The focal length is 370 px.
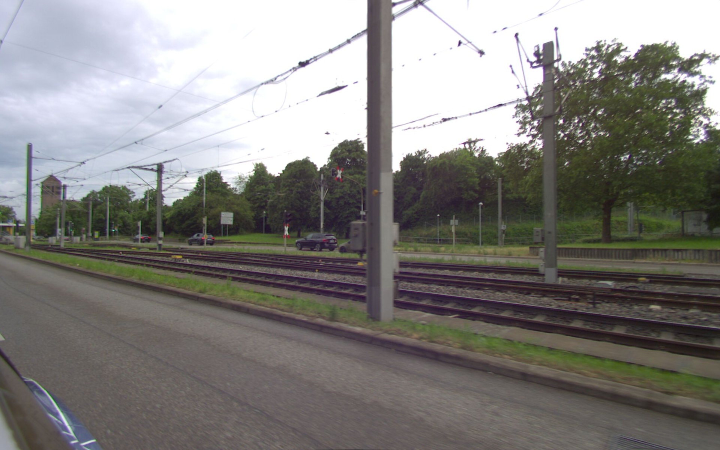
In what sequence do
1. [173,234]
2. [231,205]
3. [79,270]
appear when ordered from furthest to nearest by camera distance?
1. [173,234]
2. [231,205]
3. [79,270]

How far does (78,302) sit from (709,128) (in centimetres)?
4050

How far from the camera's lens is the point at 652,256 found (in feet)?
68.4

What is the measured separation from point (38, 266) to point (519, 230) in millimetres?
55267

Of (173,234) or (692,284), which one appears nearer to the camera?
(692,284)

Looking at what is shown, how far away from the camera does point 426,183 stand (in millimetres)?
62339

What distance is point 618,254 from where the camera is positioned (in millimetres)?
21139

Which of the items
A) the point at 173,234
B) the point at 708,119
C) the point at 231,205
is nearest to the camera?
the point at 708,119

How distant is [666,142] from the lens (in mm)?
25884

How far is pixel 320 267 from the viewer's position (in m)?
17.6

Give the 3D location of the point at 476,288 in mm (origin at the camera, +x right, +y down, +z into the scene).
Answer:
(3515, 1834, 10799)

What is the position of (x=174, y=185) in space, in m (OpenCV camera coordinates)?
(-16.81, -3.45, 34.89)

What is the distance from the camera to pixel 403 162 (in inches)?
2565

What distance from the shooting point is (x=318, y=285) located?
12.1 meters

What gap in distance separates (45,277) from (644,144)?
32.7 meters

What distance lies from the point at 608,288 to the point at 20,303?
14.5 meters

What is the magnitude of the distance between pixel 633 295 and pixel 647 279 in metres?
2.90

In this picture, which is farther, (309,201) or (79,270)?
(309,201)

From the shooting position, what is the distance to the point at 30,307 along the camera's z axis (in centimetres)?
807

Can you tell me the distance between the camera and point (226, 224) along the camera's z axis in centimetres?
5592

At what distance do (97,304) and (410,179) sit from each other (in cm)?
5982

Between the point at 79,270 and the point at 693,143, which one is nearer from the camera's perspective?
the point at 79,270

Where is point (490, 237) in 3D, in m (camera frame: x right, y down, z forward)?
(20.15, 2.03, 55.43)
